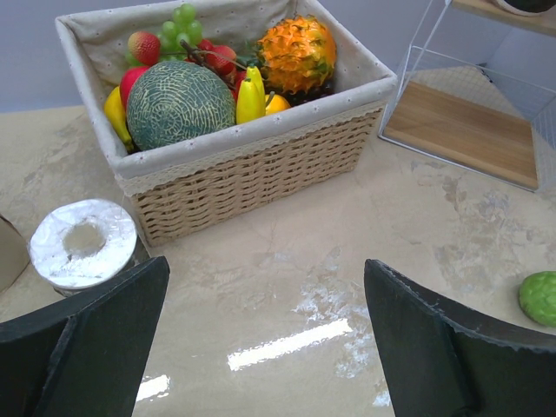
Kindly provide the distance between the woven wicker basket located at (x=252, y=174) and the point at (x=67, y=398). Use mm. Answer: 357
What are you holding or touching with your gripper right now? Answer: My gripper is open and isn't holding anything.
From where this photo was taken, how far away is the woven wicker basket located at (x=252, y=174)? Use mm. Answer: 425
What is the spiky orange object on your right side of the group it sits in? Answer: It looks like a spiky orange horned melon, probably an artificial one.
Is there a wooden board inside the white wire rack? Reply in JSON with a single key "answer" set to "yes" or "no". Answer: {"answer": "yes"}
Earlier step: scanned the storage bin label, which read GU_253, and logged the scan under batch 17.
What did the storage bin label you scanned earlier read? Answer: GU_253
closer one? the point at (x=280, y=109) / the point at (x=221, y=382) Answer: point at (x=221, y=382)
